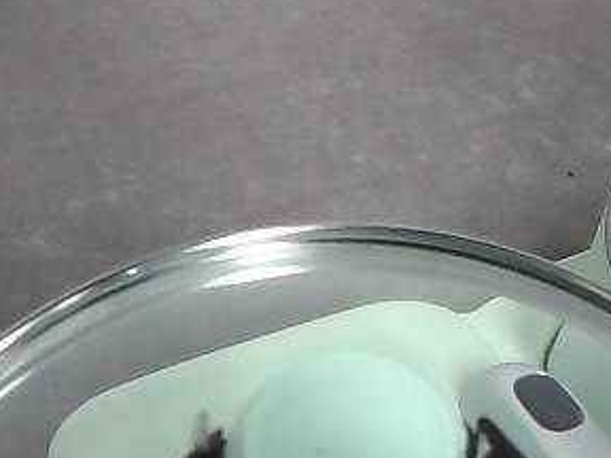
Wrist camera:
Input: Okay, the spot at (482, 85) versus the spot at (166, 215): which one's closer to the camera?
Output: spot at (166, 215)
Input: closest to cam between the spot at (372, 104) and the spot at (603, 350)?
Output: spot at (603, 350)
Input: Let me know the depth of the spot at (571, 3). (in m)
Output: 0.667
